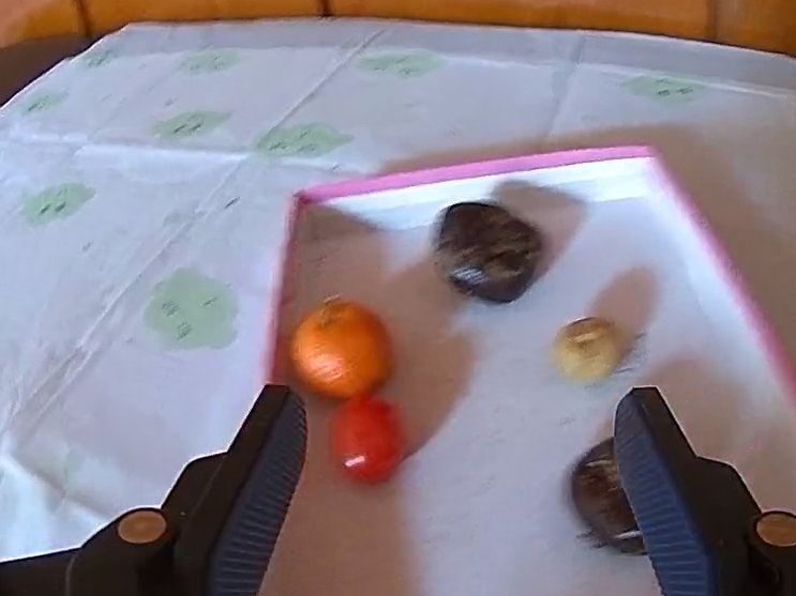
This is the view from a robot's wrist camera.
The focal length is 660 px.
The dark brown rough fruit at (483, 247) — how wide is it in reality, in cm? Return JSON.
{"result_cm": 4.8}

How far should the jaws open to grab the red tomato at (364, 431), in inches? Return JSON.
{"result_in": 1.0}

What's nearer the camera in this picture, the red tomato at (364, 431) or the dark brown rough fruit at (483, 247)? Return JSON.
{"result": "red tomato"}

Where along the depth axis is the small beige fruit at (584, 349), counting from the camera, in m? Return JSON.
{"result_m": 0.245}

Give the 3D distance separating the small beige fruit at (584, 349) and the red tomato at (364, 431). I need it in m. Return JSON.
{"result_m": 0.088}

